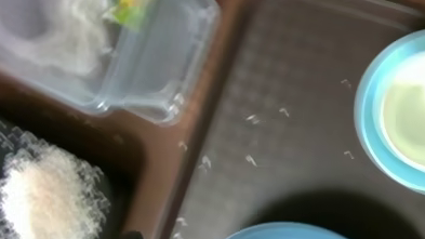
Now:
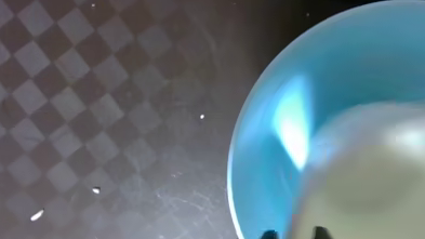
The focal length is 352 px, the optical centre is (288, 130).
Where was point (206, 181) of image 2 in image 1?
[338, 116]
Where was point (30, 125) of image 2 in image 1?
[262, 74]
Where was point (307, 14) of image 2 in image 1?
hidden
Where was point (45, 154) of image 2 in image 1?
[265, 88]
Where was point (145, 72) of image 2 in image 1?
[321, 57]
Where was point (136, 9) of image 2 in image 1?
[325, 27]
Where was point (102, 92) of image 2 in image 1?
[299, 63]
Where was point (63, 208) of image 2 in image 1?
[265, 117]
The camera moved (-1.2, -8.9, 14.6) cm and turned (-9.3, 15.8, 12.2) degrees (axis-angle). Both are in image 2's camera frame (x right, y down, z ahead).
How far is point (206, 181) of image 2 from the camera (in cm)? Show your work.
In image 1: (338, 116)
Lens distortion: small
With the camera's turn undone = (338, 116) rotated by (9.3, -15.8, -12.2) degrees = (230, 58)
Shift in y = 58 − 181 = -123 px
Pixels from centre = 58 − 130 = -72 px
Depth = (focal length × move down − pixels from centre × move ahead) ÷ shift = (352 × (-8.9) − (-72) × 14.6) ÷ (-123) = (-3132.8 − (-1051.2)) ÷ (-123) = -2081.6 ÷ (-123) = 16.9 cm
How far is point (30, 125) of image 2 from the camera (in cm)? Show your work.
In image 1: (262, 74)
Lens distortion: small
With the camera's turn undone = (262, 74) rotated by (9.3, -15.8, -12.2) degrees = (138, 26)
Shift in x = 138 − 30 = 108 px
Pixels from centre = 138 − 288 = -150 px
Depth = (focal length × move right − pixels from centre × move ahead) ÷ shift = (352 × (-1.2) − (-150) × 14.6) ÷ 108 = (-422.4 − (-2190)) ÷ 108 = 1767.6 ÷ 108 = 16.4 cm
